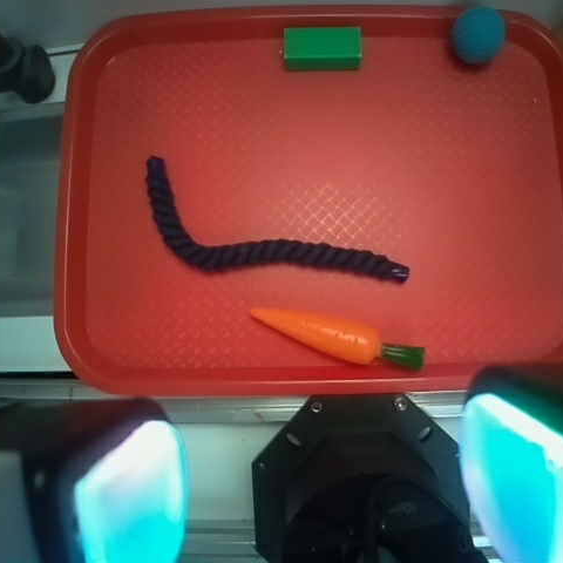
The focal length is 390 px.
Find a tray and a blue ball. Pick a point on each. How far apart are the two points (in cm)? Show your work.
Tray: at (321, 366), depth ~ 28.5 cm
Blue ball: at (477, 32), depth ~ 28.5 cm
Gap in the image plane ~ 28.3 cm
Depth gap = 28.5 - 28.5 = 0.0 cm
Total distance = sqrt(gap in the image plane**2 + depth gap**2) = sqrt(28.3**2 + 0.0**2) = 28.3 cm
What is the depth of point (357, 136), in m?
0.30
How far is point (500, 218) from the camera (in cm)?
30.3
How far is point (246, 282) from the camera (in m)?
0.29
